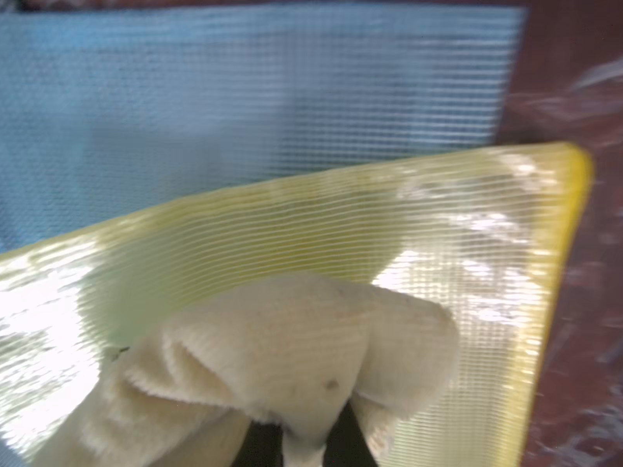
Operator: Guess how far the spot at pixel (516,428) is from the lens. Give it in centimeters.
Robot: 15.9
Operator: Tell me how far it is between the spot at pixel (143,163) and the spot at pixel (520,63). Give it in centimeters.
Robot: 15.7
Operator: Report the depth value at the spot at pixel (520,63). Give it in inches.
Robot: 3.8
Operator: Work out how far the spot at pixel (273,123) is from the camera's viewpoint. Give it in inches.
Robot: 4.3
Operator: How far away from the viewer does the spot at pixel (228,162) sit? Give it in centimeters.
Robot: 11.6
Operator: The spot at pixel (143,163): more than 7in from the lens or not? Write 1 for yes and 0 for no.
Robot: 0
